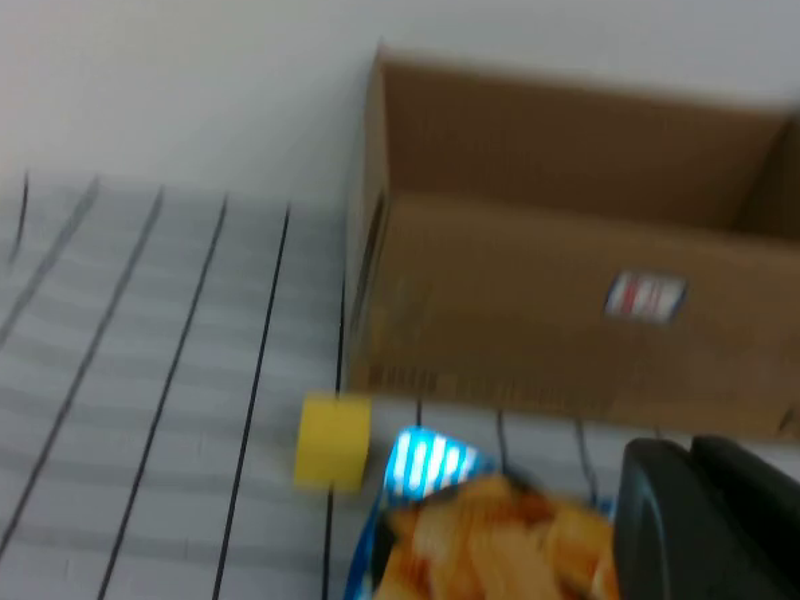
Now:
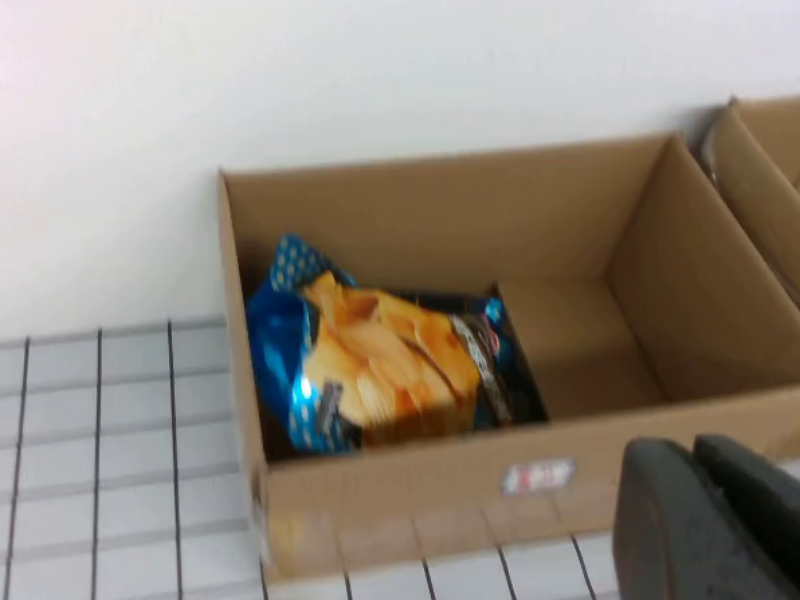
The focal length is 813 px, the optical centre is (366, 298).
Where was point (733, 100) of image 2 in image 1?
out of view
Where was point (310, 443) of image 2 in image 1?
hidden
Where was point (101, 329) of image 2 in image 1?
[232, 198]
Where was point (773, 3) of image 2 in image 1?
out of view
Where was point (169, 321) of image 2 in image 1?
[289, 207]
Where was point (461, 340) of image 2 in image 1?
hidden
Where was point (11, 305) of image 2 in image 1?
[165, 144]
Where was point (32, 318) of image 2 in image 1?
[178, 166]
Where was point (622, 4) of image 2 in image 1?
out of view
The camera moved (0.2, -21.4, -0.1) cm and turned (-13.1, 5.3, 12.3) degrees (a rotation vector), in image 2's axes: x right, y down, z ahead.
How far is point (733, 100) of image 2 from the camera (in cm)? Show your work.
Match in image 1: out of view, so can't triangulate
Estimated depth ~ 54.3 cm
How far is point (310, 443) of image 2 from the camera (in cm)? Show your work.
Match in image 1: hidden, so can't triangulate
Estimated depth ~ 46.6 cm
